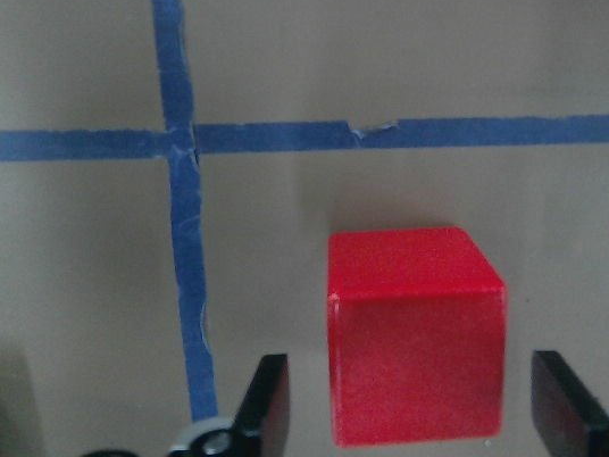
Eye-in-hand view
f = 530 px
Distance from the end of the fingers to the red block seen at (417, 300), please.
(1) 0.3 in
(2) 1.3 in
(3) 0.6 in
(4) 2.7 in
2
